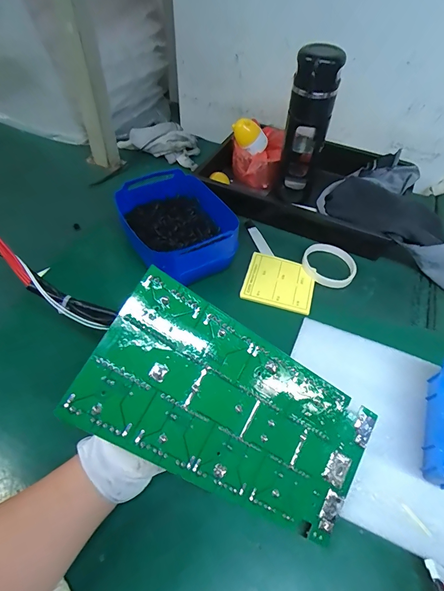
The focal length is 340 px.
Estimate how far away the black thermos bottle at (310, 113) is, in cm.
57.0
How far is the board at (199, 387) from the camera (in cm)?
30.9
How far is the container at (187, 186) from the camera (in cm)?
54.5
